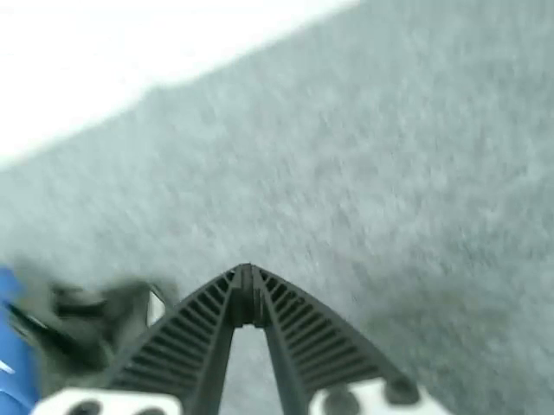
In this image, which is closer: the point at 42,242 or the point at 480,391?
The point at 480,391.

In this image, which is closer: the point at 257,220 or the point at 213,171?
The point at 257,220.

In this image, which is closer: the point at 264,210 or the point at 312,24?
The point at 264,210.

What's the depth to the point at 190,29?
Approximately 45.0 centimetres.

